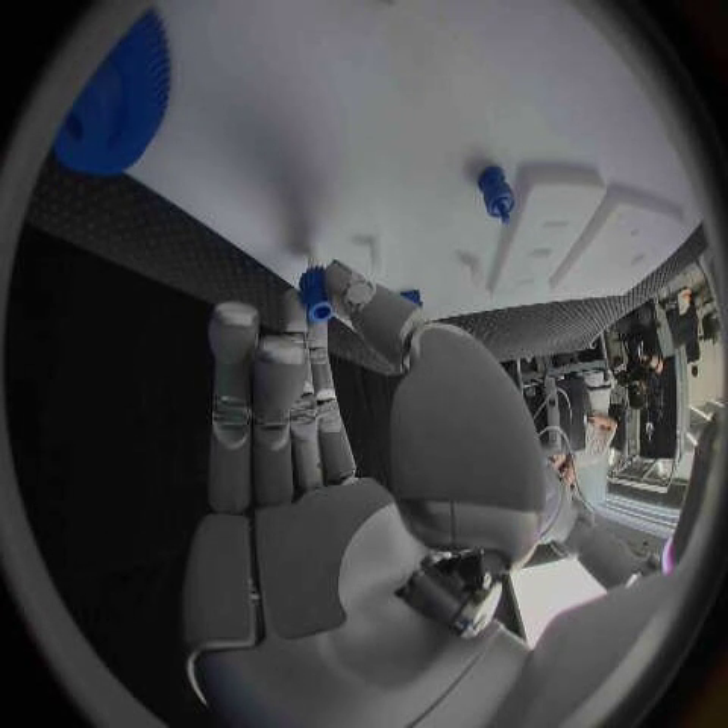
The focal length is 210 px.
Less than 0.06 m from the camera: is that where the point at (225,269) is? No.
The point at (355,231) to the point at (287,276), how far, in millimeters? Approx. 67 mm.
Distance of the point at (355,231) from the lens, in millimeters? Approx. 111 mm.
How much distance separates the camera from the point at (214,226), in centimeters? Approx. 9.1 cm.
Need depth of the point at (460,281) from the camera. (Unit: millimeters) Approx. 159 mm.
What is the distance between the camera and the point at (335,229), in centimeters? Approx. 10.9 cm.
